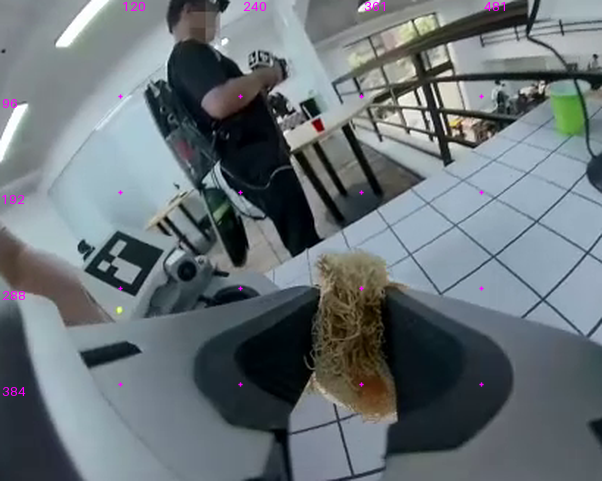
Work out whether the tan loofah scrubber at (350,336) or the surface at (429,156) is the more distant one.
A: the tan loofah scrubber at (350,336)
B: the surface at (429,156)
B
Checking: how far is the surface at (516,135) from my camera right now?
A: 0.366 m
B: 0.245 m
B
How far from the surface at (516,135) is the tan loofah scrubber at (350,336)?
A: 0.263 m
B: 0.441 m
B
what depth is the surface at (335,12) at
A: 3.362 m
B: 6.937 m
A
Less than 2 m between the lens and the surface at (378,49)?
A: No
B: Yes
A
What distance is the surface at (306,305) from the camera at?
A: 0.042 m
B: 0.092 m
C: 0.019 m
B
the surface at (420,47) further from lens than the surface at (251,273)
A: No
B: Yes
B
